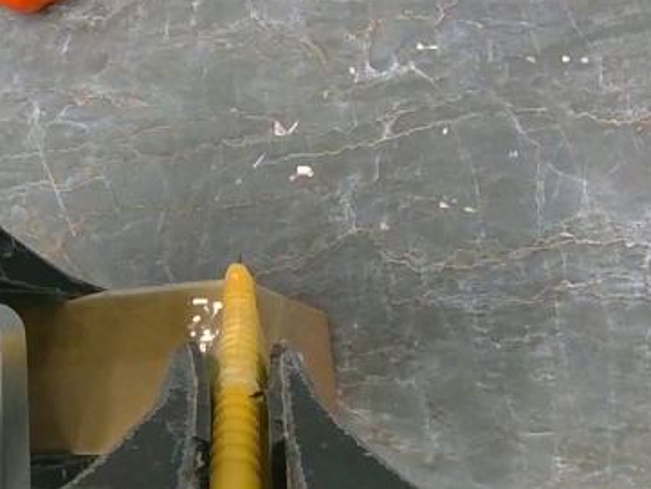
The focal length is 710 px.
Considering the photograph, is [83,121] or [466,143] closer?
[466,143]

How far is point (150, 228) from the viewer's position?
13.18 inches

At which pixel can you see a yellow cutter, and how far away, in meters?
(240, 361), 0.136 meters

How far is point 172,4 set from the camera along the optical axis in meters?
0.367

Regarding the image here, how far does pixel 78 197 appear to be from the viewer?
0.351 metres

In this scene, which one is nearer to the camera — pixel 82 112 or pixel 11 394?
pixel 11 394

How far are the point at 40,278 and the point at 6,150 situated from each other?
19.1 cm

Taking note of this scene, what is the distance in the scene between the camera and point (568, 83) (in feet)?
0.985

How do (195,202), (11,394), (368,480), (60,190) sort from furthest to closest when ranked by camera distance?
(60,190)
(195,202)
(11,394)
(368,480)

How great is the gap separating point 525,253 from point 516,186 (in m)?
0.028

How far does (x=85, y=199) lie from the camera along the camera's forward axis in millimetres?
349

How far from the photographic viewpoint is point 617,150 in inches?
11.33

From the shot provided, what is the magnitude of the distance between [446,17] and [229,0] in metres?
0.109

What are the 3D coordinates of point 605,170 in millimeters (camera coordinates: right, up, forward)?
(108, 28, 287)

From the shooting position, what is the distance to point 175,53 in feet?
1.174

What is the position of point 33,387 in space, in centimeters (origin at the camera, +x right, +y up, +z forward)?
(-9.5, -4.6, 22.0)

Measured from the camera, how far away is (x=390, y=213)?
1.001 ft

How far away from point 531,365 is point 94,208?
0.711ft
